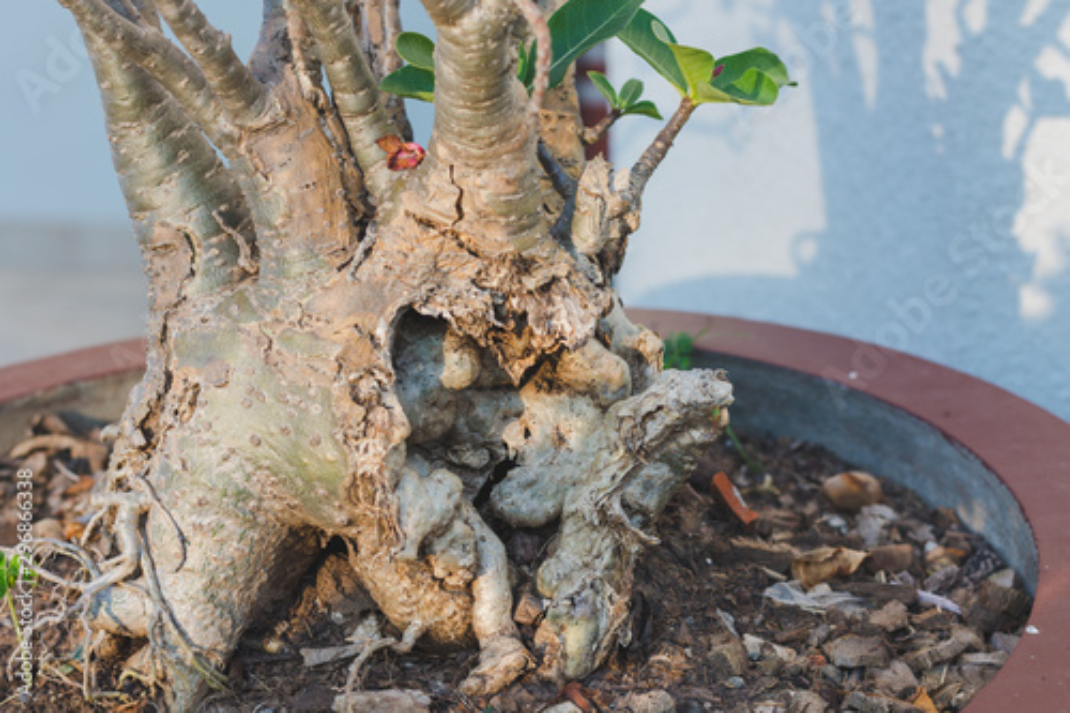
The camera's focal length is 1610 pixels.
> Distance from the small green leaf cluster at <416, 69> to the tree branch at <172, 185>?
Approximately 13.3 cm
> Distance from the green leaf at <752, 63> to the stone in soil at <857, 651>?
Approximately 25.6 cm
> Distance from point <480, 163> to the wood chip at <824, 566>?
Approximately 27.1 cm
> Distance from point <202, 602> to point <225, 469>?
Approximately 5.6 cm
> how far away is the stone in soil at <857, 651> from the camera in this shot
Approximately 69.7 cm
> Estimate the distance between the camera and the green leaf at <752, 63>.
Approximately 67.4 cm
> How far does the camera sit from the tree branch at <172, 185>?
Approximately 71.2 cm
